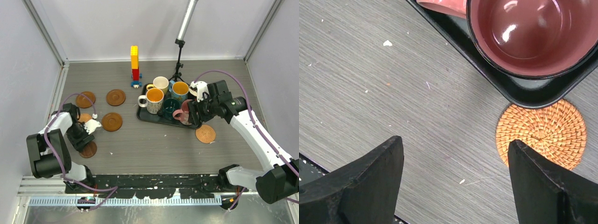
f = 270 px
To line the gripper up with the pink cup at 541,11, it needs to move 0.084 m to the right.
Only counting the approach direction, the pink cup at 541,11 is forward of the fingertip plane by 0.163 m.
